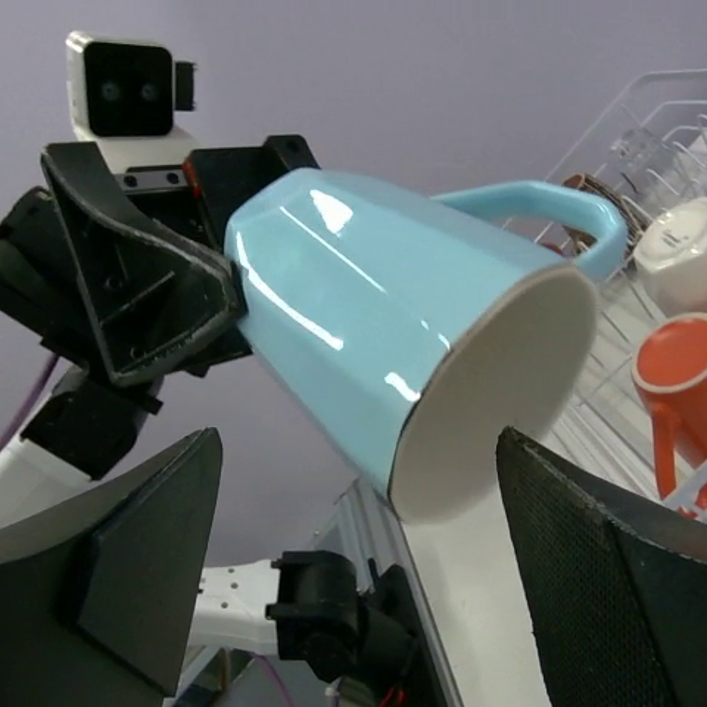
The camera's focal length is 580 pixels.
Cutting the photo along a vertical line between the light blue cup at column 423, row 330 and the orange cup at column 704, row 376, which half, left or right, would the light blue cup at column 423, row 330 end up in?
left
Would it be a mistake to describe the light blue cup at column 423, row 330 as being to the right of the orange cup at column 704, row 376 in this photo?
yes
